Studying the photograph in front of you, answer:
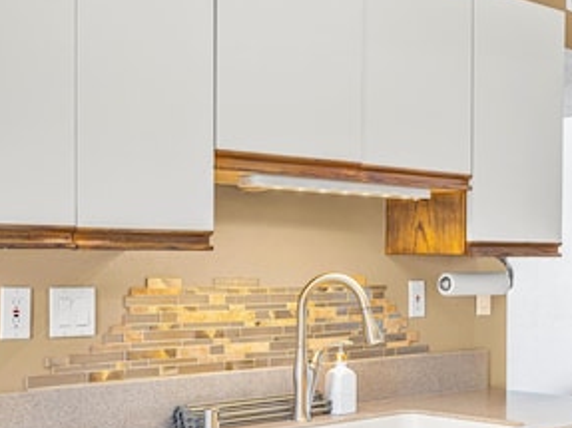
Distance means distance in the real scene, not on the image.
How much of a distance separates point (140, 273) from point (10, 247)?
0.57 metres

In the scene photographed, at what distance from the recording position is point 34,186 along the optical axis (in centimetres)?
219

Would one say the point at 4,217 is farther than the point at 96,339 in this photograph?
No

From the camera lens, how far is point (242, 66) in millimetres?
2542

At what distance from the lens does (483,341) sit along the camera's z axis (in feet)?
12.2

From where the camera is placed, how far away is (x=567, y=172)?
8.42 meters

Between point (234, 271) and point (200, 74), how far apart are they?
2.19ft

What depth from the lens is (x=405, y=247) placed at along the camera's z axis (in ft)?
10.9

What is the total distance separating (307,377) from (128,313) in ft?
1.72

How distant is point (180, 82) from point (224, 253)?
63cm

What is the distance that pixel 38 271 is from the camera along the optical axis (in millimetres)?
2548

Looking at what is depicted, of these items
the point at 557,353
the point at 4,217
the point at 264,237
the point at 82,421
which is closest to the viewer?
the point at 4,217

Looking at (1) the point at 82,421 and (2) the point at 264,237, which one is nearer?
(1) the point at 82,421

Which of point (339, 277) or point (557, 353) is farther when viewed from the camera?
point (557, 353)

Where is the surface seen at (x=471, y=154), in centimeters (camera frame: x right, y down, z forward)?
(54, -17, 313)

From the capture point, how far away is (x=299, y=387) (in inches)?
113

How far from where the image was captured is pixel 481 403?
3228mm

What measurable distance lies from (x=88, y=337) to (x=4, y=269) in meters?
0.27

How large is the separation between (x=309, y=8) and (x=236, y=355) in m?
0.93

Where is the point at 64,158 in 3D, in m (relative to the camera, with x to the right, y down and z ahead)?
(-0.44, -0.11, 2.23)

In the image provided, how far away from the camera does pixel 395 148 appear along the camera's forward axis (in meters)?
2.91

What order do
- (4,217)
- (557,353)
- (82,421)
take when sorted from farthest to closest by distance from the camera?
1. (557,353)
2. (82,421)
3. (4,217)

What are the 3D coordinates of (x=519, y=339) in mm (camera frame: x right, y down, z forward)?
(1710, 920, 7820)
